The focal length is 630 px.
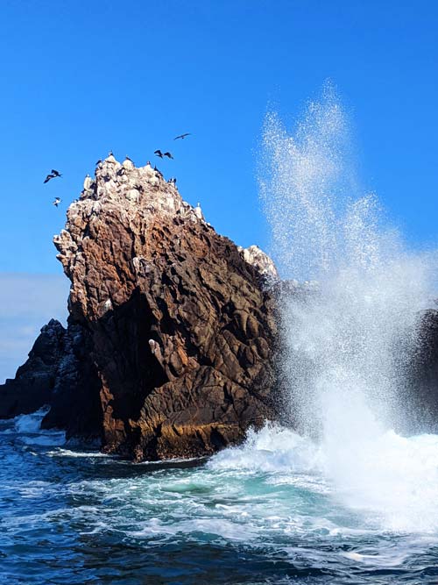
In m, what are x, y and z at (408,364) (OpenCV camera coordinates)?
(9.51, 3.60, 31.77)

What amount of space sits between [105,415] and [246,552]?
20827 mm

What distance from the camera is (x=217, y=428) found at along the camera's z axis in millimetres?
28938

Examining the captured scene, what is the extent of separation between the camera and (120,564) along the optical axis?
1307 centimetres

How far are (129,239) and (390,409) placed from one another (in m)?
17.0

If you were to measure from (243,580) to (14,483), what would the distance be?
14.5 m

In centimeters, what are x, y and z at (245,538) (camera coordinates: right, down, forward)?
(62, 573, 1480)

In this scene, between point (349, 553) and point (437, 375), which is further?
point (437, 375)

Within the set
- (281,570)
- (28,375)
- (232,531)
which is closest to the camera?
(281,570)

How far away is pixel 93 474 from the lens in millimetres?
25344

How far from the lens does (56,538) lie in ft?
50.1

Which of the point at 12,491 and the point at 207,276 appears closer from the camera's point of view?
the point at 12,491

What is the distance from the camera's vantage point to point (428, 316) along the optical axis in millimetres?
32688

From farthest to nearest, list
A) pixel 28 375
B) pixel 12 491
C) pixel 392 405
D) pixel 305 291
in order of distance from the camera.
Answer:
pixel 28 375 > pixel 305 291 > pixel 392 405 > pixel 12 491

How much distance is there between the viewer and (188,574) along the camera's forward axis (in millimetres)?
12391

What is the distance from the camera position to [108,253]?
36.2 m

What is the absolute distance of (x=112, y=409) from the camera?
33.5 metres

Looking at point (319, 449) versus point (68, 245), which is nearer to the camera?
point (319, 449)

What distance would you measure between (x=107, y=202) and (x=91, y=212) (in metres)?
1.41

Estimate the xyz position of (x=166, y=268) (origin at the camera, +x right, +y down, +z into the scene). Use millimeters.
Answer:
(-2640, -1198, 32094)

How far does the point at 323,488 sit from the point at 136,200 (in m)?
22.3

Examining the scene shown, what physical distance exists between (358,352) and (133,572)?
22.0m

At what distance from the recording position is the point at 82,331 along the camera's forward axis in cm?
4494
